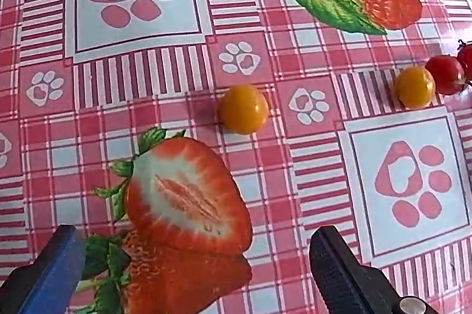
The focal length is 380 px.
the yellow tomato span across = 22 mm.
